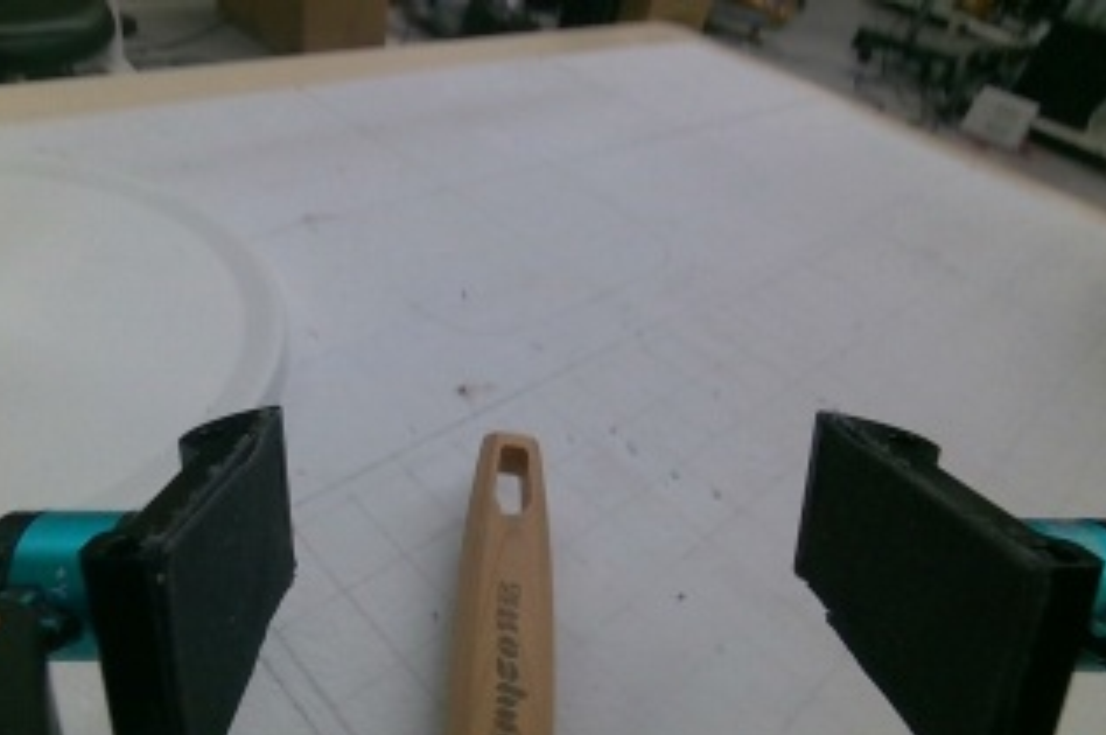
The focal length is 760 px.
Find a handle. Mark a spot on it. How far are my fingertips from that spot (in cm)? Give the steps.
Where the fingertips would meet: at (537, 469), depth ≈ 11.4 cm
Handle: at (502, 645), depth ≈ 16.4 cm
Forward = object depth − fingertip depth = 16.4 − 11.4 = 5.0 cm
Right of the fingertips ≈ -0.3 cm
Down from the fingertips ≈ 4.1 cm
Distance = √(forward² + right² + down²) = √(5.0² + (-0.3)² + 4.1²) = 6.5 cm
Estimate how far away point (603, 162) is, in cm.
42.4
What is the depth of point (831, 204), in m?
0.440
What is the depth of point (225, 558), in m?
0.079
